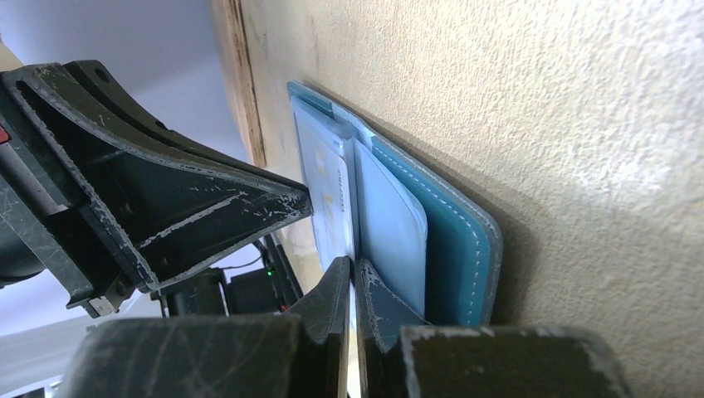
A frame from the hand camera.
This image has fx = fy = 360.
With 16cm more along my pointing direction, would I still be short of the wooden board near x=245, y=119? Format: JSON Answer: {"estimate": true}
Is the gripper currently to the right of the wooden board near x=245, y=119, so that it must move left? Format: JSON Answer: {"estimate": true}
